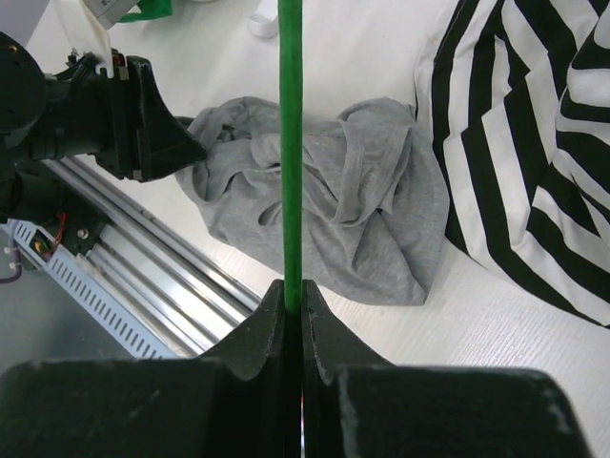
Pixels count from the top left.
The estimated depth of the point at x=420, y=193 from the camera is 33.9 centimeters.
The distance between the lens and the point at x=457, y=60 is 36.6 centimeters.
A string stretched from the point at x=184, y=50 to the point at x=420, y=193 would measure 37.0 centimeters.
Between the point at x=335, y=324 and the point at x=184, y=50, the one closer to the camera is the point at x=335, y=324.
In this image, the depth of the point at x=21, y=60 is roughly 19.7 centimeters.
